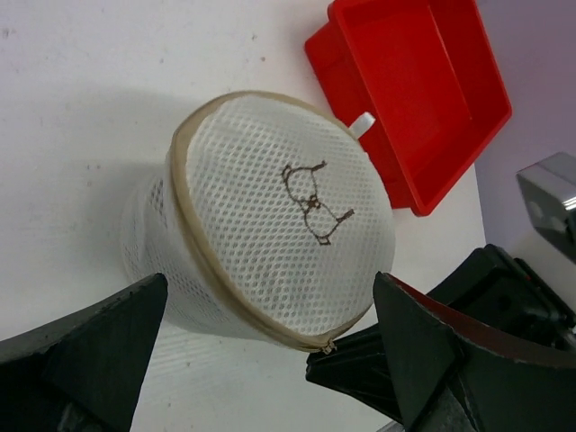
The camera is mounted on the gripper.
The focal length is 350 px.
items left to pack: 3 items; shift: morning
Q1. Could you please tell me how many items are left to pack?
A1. 3 items

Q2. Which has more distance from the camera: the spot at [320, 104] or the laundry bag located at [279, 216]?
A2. The spot at [320, 104].

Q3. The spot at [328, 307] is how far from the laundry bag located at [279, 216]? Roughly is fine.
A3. Approx. 6 cm.

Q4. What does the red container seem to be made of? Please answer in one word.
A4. Plastic

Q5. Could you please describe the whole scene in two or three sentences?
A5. A white mesh bag with beige trim and a dark line design on its top sits on a pale surface. A red open container is next to it near the upper right. Black gripper parts reach in from the bottom and right, close to the bag.

